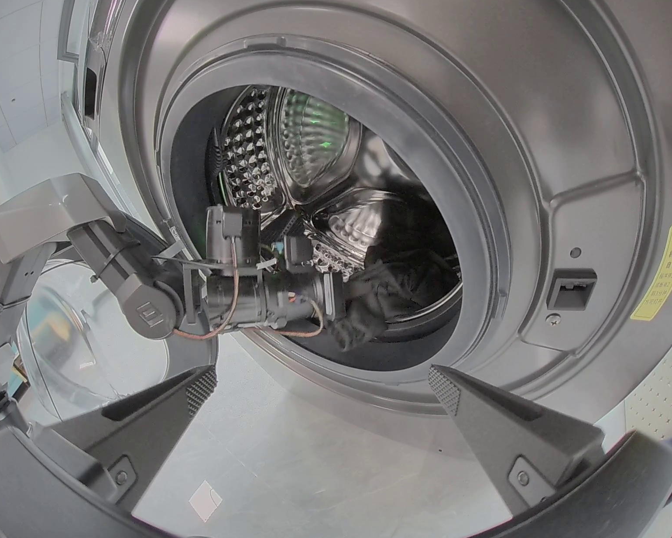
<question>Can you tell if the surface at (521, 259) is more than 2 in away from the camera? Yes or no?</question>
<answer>yes</answer>
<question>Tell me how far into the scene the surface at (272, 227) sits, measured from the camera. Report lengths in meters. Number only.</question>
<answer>0.47</answer>
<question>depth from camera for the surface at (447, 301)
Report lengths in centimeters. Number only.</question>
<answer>21</answer>
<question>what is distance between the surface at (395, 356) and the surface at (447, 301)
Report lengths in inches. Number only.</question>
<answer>3</answer>
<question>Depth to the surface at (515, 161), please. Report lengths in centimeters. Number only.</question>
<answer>7</answer>
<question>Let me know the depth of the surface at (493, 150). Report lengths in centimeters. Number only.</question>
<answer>7</answer>
